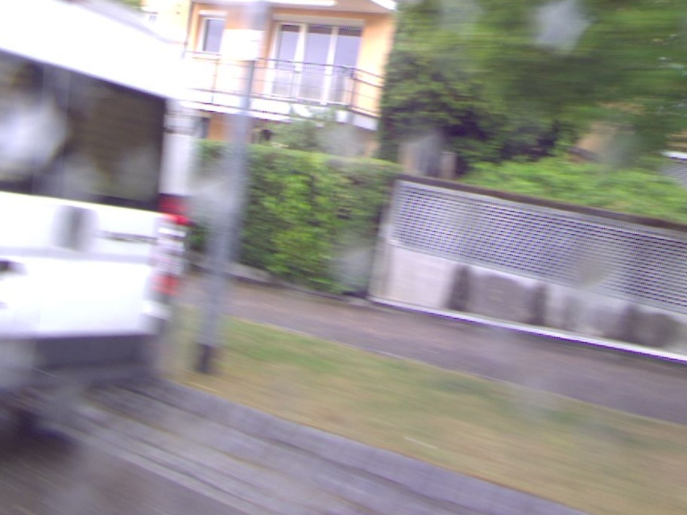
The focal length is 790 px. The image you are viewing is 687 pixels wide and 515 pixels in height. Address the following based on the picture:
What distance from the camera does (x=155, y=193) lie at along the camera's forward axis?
187 inches

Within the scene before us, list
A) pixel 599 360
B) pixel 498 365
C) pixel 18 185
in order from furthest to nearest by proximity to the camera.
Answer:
1. pixel 599 360
2. pixel 498 365
3. pixel 18 185

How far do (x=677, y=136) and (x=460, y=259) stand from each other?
6.34 meters

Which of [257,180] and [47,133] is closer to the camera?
[47,133]

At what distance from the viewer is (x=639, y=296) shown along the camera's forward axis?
30.7 ft

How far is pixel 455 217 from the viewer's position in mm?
10783

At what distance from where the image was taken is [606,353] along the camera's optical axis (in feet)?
31.3

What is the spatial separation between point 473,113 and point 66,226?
28.3 feet

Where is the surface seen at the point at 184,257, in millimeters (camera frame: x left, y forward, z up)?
(968, 4952, 4)

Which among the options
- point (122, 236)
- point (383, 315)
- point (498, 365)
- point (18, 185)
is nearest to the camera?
point (18, 185)

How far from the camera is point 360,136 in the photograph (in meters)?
19.9

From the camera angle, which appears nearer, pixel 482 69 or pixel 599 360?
pixel 482 69

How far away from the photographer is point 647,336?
9.35m

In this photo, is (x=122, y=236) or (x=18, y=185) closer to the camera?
(x=18, y=185)

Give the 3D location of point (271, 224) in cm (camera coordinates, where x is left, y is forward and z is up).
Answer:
(106, 1207, 50)

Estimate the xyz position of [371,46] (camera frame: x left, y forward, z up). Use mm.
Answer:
(-720, 19752, 5117)

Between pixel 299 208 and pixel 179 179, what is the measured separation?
679 centimetres

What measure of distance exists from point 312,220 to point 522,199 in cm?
310

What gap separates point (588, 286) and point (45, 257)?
23.5ft

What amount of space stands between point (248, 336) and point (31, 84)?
141 inches

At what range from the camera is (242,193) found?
18.8 ft

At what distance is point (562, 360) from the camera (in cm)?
889

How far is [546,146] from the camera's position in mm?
15161
